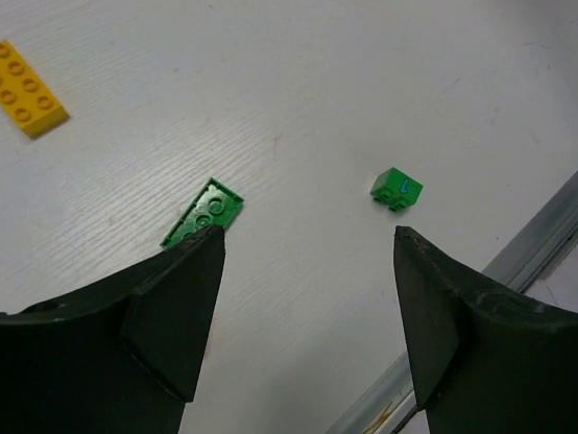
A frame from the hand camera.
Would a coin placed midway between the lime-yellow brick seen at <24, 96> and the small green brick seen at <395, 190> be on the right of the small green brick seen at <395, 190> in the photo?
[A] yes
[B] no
[B] no
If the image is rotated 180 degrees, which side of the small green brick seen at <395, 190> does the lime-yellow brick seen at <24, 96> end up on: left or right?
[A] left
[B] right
[B] right
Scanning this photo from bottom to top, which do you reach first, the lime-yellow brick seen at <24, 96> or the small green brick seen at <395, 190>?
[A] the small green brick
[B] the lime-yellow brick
[A] the small green brick
